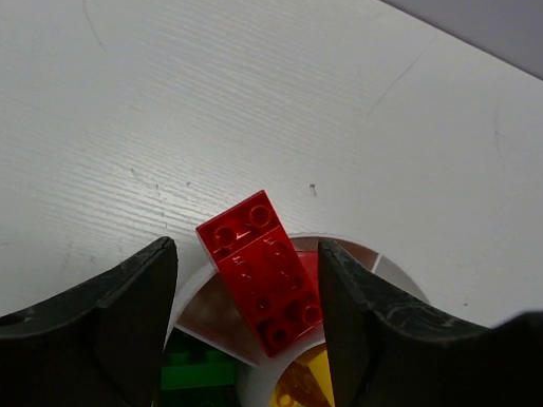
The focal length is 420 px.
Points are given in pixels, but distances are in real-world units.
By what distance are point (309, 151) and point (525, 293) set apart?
0.698 feet

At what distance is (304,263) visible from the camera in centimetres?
18.5

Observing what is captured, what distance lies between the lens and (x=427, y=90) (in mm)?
338

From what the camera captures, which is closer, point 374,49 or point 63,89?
point 63,89

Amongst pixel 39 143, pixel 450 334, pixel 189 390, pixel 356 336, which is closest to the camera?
pixel 450 334

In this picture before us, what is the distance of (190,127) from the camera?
0.932 ft

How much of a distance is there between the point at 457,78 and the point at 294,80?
5.69 inches

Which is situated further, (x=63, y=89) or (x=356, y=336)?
(x=63, y=89)

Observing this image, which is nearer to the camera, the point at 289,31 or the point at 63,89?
the point at 63,89

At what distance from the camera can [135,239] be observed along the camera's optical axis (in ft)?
0.870

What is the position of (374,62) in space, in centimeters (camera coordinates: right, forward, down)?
(8.1, 32.8, -11.1)

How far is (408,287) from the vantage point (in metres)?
0.210

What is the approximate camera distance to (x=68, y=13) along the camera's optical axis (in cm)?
27.2

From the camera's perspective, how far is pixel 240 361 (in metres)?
0.187

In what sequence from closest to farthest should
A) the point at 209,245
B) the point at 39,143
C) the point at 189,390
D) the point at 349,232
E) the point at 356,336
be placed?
the point at 356,336
the point at 209,245
the point at 189,390
the point at 39,143
the point at 349,232

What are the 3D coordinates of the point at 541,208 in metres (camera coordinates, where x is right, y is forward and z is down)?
(0.228, 0.353, 0.004)

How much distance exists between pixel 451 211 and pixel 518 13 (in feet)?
0.583

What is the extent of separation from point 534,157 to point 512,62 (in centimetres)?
8.5

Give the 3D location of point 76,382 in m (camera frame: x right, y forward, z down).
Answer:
(-0.033, 0.069, 0.030)

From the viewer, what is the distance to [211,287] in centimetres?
18.5

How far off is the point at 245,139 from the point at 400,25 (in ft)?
0.545

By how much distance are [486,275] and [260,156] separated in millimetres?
203

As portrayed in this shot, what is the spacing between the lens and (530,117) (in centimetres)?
36.2
